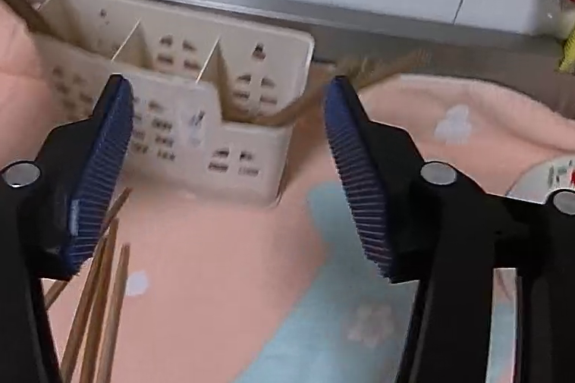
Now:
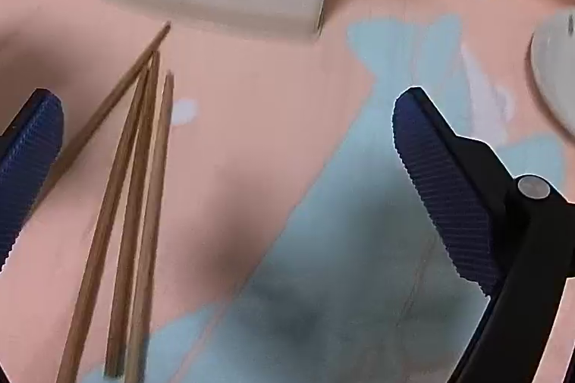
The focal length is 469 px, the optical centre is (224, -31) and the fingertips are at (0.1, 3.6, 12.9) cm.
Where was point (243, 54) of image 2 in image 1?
[199, 224]
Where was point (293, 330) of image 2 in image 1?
out of view
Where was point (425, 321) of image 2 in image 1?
out of view
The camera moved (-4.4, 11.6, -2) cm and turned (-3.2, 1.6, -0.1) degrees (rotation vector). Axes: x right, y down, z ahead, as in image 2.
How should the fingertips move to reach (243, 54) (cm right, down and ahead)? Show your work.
Same point in image 1: (199, 224)
Lens distortion: too large to triangulate
Depth by eye: about 35.8 cm
Right of the camera = (x - centre x) * depth / focal length = (243 - 224) * 35.8 / 469 = 1.5 cm
Down from the camera = (y - centre y) * depth / focal length = (54 - (-31)) * 35.8 / 469 = 6.5 cm
From the fingertips = (right, down, depth) - fingertips = (1.5, 6.5, 35.8) - (0.1, 3.6, 12.9) = (1.4, 2.9, 22.9) cm
Would the fingertips close on that exact spot? no
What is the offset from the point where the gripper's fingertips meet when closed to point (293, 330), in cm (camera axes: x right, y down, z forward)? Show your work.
Same point in image 1: out of view, so can't triangulate
Depth by eye: about 18.6 cm
Right of the camera: about 3.6 cm
Down from the camera: about 18.6 cm
From the fingertips = (right, down, depth) - fingertips = (3.6, 18.6, 18.6) - (0.1, 3.6, 12.9) = (3.5, 15.0, 5.7) cm
Would the fingertips close on that exact spot? no
